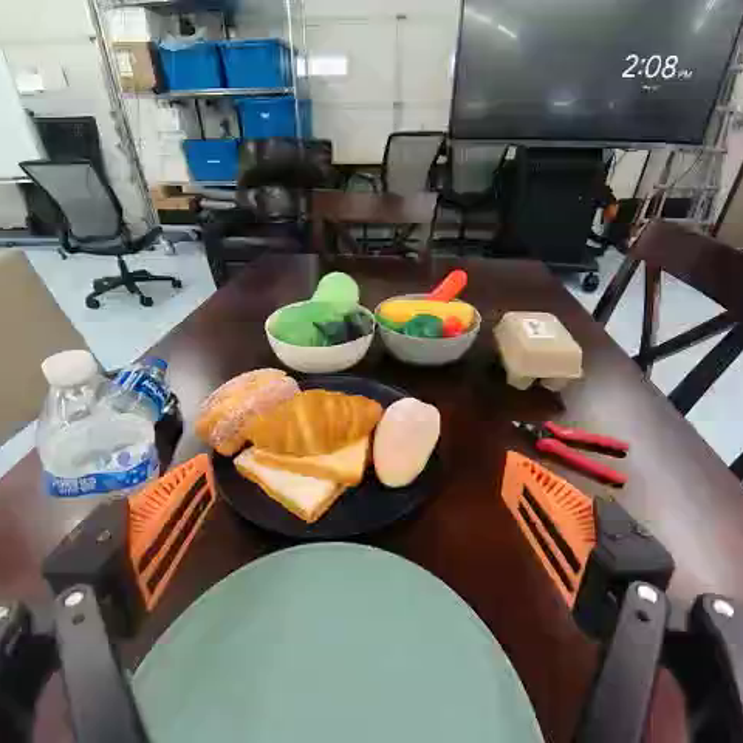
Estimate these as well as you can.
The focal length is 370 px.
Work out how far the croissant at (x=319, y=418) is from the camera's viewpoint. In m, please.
The depth is 0.354 m.

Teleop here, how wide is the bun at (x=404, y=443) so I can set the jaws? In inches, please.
2.5 in wide.

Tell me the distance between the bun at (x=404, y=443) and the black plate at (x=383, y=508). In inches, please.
They're about 2.6 in apart.

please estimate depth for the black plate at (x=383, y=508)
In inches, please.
The black plate at (x=383, y=508) sits about 14.0 in away.

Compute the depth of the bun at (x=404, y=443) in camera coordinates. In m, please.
It's 0.368 m away.

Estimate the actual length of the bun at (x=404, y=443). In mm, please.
98 mm.

